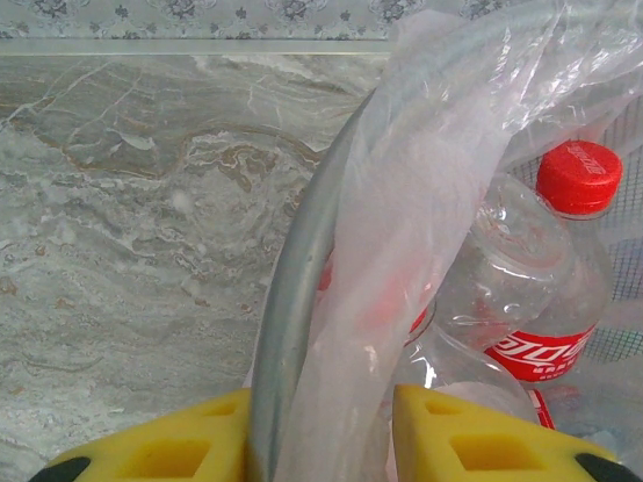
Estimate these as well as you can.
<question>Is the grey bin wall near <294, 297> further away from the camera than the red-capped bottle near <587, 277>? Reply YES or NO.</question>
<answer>NO</answer>
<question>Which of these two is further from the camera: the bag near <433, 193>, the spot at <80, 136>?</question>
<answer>the spot at <80, 136></answer>
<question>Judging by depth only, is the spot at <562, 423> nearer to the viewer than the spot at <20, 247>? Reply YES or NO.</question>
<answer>YES</answer>
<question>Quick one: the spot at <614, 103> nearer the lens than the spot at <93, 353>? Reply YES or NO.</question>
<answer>YES</answer>
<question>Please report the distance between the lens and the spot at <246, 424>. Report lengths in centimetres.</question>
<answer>7.3 cm</answer>
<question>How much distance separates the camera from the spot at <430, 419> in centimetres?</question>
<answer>7.3 cm</answer>
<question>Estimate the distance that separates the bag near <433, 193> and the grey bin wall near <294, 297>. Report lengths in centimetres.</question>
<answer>3.6 cm</answer>
